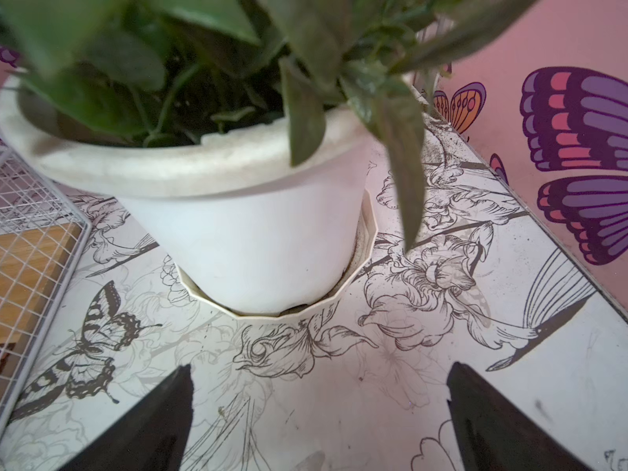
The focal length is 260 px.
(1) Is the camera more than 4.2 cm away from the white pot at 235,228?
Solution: Yes.
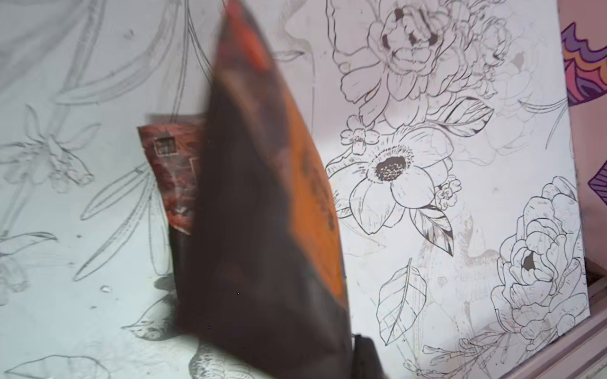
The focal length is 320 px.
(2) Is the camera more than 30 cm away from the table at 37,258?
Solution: No.
